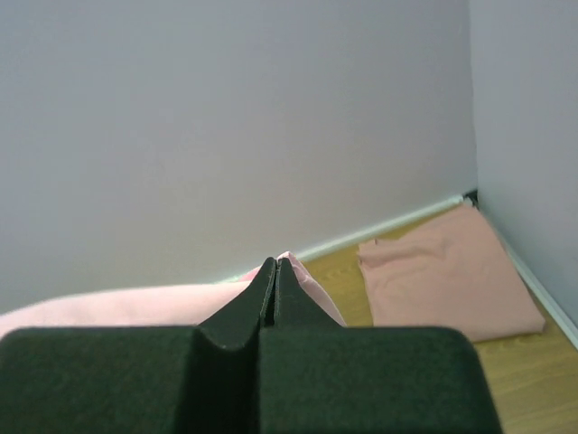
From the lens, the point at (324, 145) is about 627 mm away.
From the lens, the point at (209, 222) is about 711 mm away.
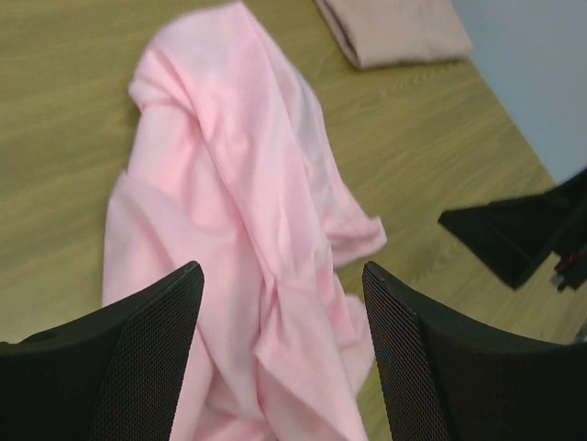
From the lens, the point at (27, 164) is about 276 mm away.
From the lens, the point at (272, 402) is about 248 mm away.
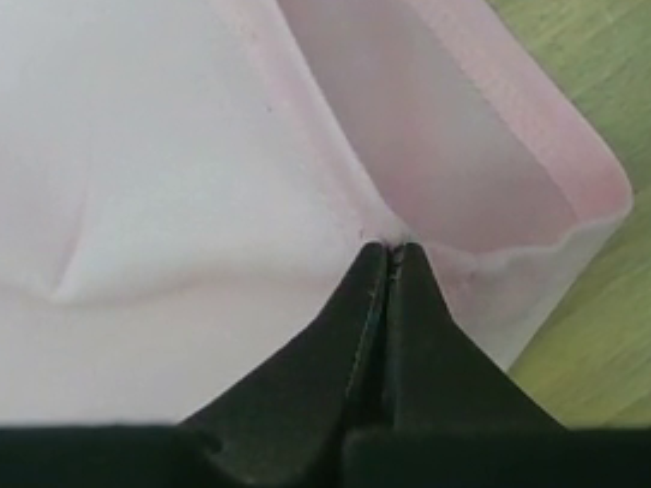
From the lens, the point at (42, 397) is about 266 mm away.
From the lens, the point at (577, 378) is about 240 mm away.
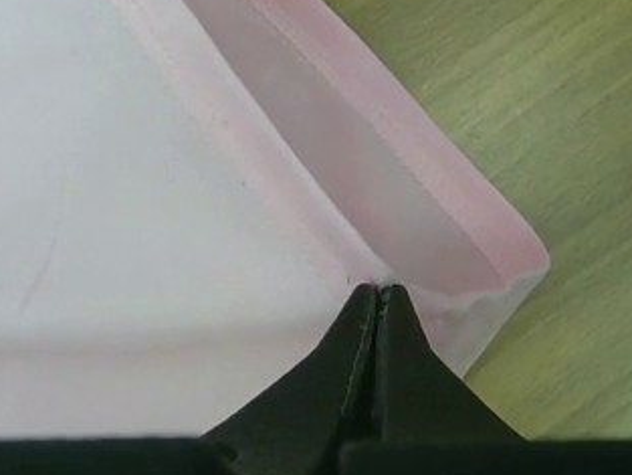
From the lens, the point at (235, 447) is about 77 mm away.
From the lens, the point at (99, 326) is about 259 mm away.
